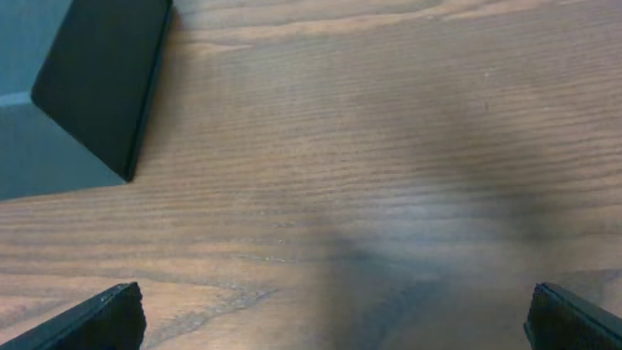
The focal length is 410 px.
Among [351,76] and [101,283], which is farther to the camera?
[351,76]

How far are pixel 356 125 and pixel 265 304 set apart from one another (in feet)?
0.38

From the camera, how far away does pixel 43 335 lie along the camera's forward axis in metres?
0.07

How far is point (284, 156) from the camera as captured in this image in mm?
245

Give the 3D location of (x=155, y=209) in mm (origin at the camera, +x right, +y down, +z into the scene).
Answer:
(-92, 20, 245)

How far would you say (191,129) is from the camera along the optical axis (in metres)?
0.27

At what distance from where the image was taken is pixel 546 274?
0.593ft

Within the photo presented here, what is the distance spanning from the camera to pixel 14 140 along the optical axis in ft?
0.71

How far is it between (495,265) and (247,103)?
181 mm

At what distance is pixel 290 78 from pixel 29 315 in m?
0.20

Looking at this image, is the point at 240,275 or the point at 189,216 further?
the point at 189,216

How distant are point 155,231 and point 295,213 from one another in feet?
0.27

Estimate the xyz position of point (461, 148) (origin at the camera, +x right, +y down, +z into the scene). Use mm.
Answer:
(85, -15, 223)

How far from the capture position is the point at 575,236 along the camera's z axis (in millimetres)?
186

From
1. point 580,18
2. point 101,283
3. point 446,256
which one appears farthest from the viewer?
point 580,18

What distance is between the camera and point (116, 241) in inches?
9.39

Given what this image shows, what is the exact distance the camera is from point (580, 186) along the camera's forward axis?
19.7cm

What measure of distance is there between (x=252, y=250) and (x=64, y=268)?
11.2cm

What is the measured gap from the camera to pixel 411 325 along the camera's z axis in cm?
18.2

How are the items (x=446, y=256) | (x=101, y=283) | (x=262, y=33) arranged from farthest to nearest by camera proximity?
1. (x=262, y=33)
2. (x=101, y=283)
3. (x=446, y=256)

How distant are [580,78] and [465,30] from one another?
0.08 meters

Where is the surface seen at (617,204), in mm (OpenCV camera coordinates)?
(150, 14, 189)

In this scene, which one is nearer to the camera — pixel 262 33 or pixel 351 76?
pixel 351 76
